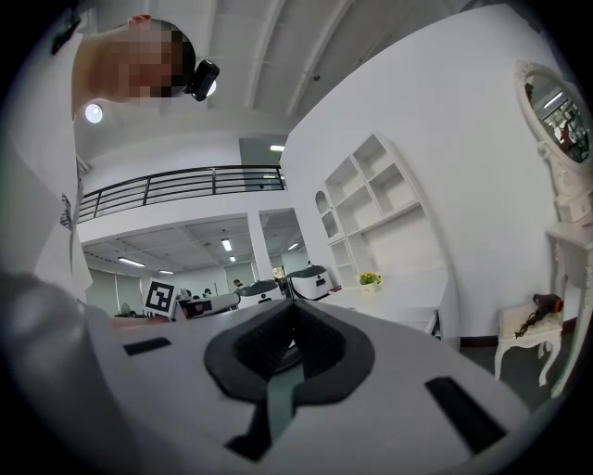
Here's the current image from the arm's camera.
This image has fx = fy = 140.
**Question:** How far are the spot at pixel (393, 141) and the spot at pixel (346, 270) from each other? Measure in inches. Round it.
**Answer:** Best guess: 53 inches.

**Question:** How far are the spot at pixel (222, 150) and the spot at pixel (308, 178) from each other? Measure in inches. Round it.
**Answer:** Best guess: 103 inches.

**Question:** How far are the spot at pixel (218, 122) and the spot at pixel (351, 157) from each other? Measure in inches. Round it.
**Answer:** Best guess: 158 inches.

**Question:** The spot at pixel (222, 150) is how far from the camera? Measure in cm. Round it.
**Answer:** Roughly 311 centimeters.

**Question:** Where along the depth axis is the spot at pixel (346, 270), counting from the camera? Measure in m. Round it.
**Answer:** The camera is 1.47 meters from the spot at pixel (346, 270).

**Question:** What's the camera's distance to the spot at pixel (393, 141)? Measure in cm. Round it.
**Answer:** I'd estimate 93 centimeters.

